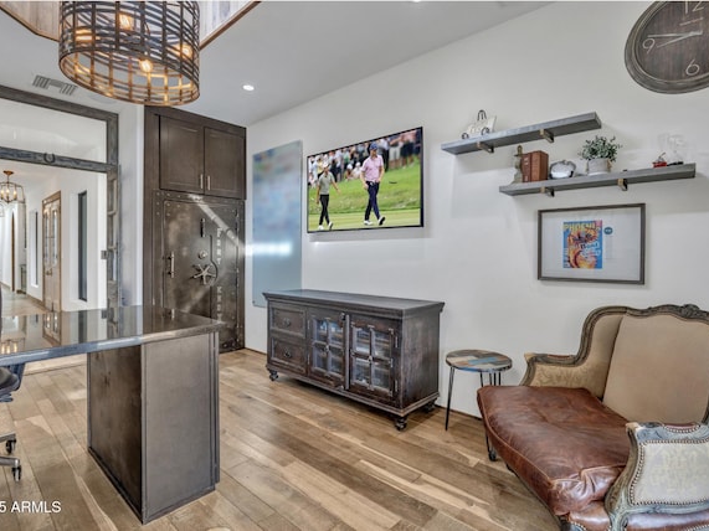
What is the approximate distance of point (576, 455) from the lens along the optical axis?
1.39 meters

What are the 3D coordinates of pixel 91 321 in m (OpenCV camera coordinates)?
(-1.31, 0.28, 1.95)

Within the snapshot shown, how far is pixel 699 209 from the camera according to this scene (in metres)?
1.94

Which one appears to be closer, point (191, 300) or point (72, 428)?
point (72, 428)

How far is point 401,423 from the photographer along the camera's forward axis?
2.63 meters

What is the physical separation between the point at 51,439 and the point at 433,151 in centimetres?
333

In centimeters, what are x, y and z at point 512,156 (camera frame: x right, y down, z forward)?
(111, -76, 262)

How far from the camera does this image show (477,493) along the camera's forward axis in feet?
6.27

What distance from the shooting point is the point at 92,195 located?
565cm

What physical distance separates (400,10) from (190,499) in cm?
313

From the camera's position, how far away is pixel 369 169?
11.2 ft

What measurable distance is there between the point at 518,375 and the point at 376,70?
2.79 m

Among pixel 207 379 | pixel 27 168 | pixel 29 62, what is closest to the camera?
pixel 207 379

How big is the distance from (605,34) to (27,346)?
330cm

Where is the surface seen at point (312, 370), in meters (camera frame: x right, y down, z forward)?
(-0.36, 0.90, 3.27)

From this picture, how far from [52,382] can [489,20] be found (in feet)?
15.7

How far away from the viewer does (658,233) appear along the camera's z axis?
2066 millimetres

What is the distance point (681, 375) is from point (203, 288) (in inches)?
172

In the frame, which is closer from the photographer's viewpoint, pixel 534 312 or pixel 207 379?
pixel 207 379

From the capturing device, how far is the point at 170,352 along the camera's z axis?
5.95 ft

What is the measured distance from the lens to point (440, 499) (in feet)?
6.15

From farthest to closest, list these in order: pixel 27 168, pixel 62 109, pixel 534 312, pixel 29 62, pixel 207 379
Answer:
pixel 27 168 → pixel 62 109 → pixel 29 62 → pixel 534 312 → pixel 207 379

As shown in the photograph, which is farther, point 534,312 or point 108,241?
point 108,241
